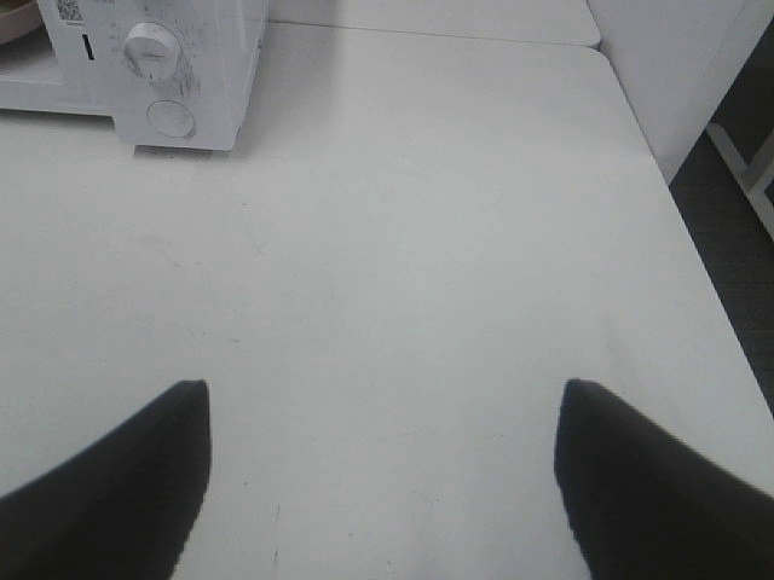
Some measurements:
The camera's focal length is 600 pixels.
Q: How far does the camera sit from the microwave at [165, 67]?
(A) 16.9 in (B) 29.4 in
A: A
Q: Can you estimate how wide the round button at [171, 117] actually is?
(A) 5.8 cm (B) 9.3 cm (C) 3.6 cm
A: C
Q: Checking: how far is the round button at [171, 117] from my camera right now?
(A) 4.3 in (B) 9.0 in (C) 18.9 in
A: C
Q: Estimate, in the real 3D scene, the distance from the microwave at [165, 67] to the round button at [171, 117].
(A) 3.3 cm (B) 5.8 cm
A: B
